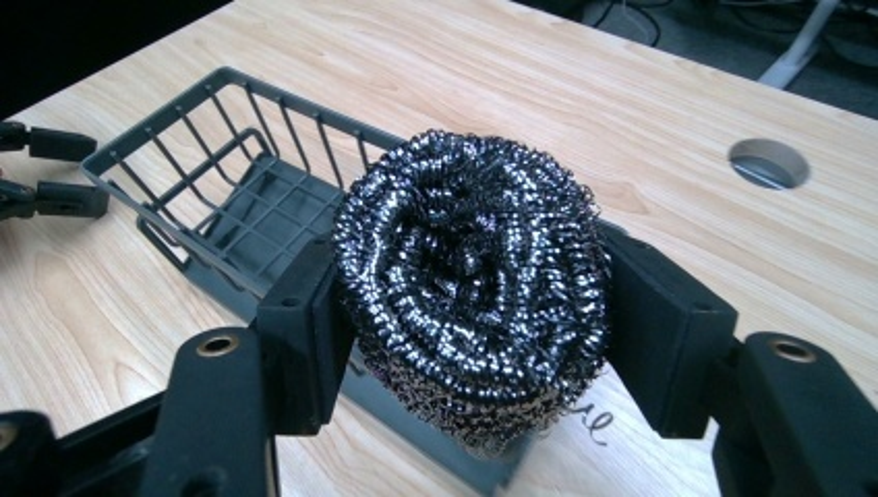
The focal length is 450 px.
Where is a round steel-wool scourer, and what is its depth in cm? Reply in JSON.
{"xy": [508, 243], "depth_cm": 8.3}
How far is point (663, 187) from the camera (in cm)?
30.1
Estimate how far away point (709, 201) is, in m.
0.290
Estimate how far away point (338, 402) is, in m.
0.234
